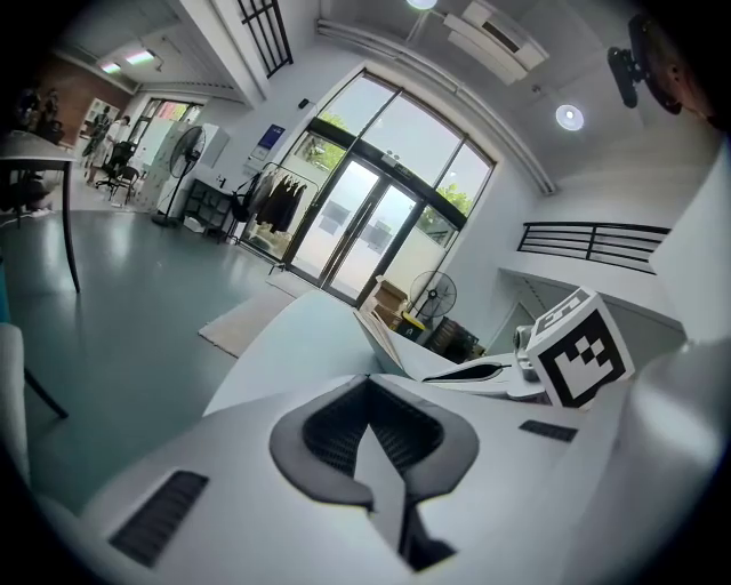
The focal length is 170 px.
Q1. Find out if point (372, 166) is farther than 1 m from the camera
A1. Yes

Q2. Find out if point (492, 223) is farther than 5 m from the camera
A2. No

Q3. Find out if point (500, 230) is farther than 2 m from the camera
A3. Yes

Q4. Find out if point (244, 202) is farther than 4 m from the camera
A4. No

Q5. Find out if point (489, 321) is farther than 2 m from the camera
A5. Yes

